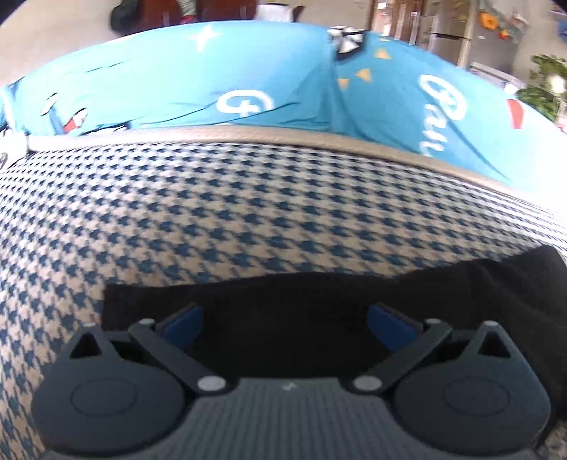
Depth of point <329, 19> minus depth of point <226, 199> (centimeters)? approx. 245.6 centimetres
Depth of point <281, 106> minus depth of point <113, 267> (centimeters)? approx. 14.7 centimetres
Depth of point <436, 180> minus depth of point <358, 206> (centimeters)? approx. 5.7 centimetres
What is the direct line distance between point <358, 206> and point <329, 19> (centimeters)? approx. 402.9 centimetres
What depth would a depth sensor at the camera report for point <339, 214> (centimeters)? approx. 24.2 centimetres
What's the distance between point <281, 106> and point <436, 180> (centimeters)? approx. 23.3 centimetres
